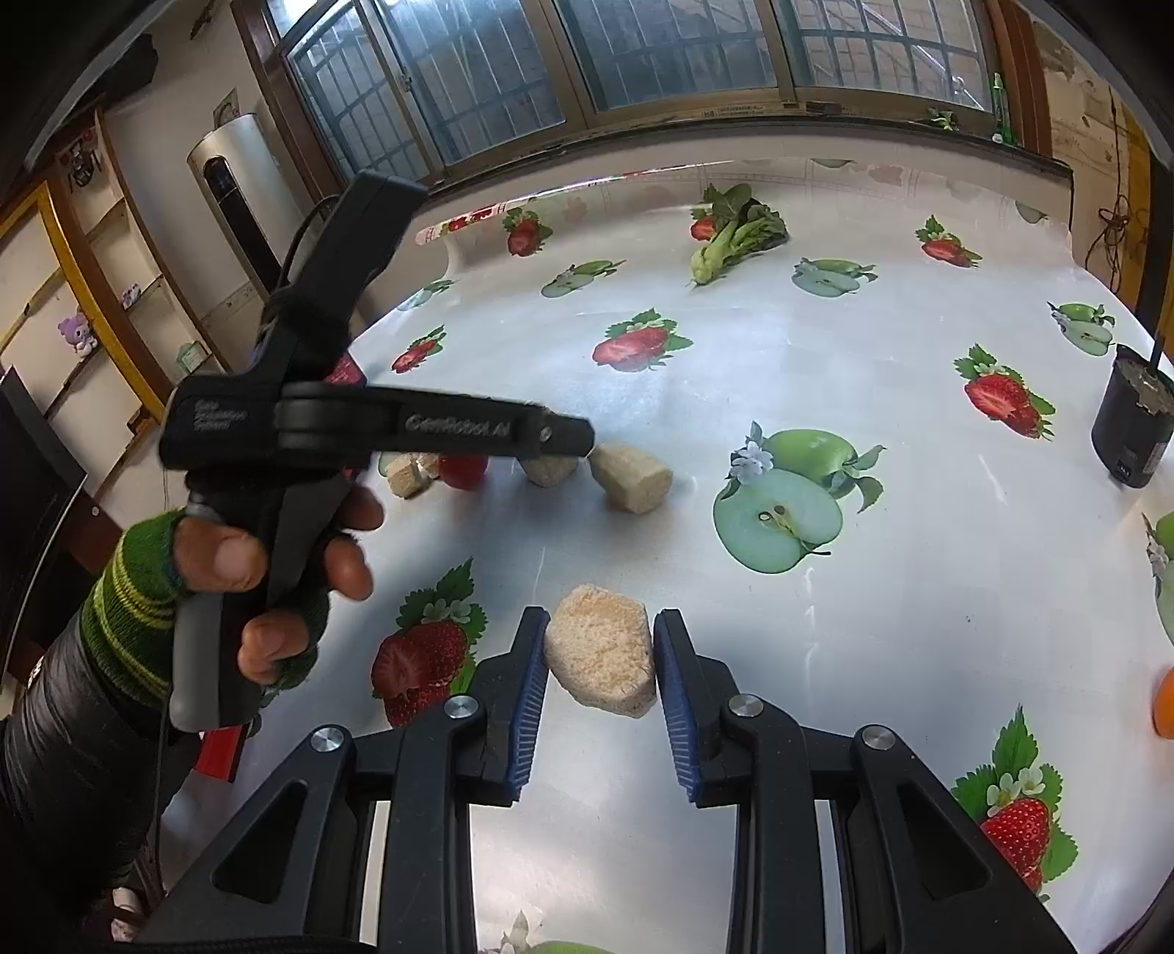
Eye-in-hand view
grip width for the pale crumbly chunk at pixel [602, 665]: 2.7 centimetres.
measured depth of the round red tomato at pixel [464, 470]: 25.5 centimetres.
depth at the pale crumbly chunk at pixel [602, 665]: 10.1 centimetres.
